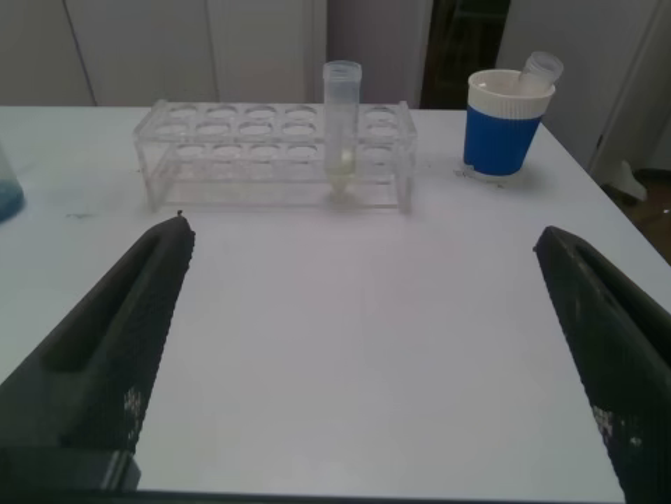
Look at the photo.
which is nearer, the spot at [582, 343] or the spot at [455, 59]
spot at [582, 343]
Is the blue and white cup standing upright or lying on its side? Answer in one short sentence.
The cup is standing upright.
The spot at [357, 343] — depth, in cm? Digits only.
29.5
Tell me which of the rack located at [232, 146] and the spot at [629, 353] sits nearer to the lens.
spot at [629, 353]
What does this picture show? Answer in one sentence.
Two dark gripper fingers reach over a white table that holds a clear rack with a tube in it and a blue and white cup with another tube in it.
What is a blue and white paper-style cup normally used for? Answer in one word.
Drinking
